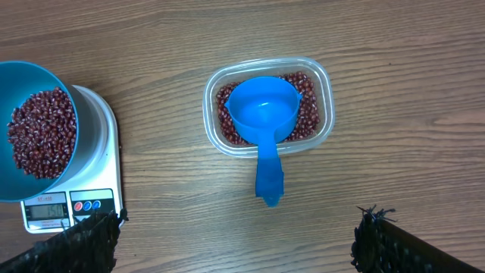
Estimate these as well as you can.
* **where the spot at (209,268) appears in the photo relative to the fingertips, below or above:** below
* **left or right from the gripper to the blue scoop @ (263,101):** right
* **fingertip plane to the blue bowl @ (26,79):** 25.5 centimetres
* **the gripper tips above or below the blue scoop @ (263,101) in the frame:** below
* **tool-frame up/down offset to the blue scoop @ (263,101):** down 2.6 centimetres
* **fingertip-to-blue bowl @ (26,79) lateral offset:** left 29.0 centimetres
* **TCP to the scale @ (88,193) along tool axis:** 22.3 centimetres
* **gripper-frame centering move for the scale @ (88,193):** left 23.0 centimetres, then down 16.1 centimetres
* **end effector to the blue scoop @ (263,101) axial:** 24.9 centimetres
